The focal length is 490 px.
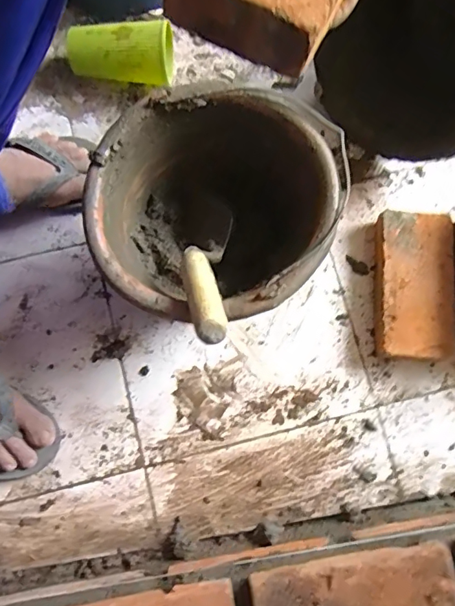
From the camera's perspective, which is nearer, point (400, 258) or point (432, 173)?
point (400, 258)

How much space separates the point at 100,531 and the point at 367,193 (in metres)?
0.56

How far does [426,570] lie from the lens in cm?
45.5

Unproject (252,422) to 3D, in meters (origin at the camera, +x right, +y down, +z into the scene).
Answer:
(0.031, 0.151, 0.609)

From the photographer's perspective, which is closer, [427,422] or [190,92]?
[190,92]

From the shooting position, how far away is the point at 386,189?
0.69m

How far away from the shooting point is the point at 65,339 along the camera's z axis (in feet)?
2.04

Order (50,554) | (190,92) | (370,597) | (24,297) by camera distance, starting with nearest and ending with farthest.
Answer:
(370,597), (190,92), (50,554), (24,297)

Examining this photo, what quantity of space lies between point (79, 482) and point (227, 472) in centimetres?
18.2

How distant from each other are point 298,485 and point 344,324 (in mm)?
212

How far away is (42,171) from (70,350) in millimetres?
228

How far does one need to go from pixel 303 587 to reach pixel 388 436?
0.755 ft

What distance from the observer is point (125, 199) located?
1.815ft

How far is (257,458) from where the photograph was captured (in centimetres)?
60.2

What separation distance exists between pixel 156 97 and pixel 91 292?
0.26 metres

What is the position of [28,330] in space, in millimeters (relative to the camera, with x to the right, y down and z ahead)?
(-256, 36, 623)

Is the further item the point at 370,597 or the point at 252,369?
the point at 252,369

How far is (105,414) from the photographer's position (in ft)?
1.99

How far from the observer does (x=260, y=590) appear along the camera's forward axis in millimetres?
451

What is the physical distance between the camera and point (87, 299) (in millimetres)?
635

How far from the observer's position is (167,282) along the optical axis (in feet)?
1.89

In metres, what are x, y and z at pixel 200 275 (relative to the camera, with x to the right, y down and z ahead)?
(-0.026, -0.026, 0.471)

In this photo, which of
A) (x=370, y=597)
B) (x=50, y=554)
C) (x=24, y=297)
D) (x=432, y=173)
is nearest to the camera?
(x=370, y=597)
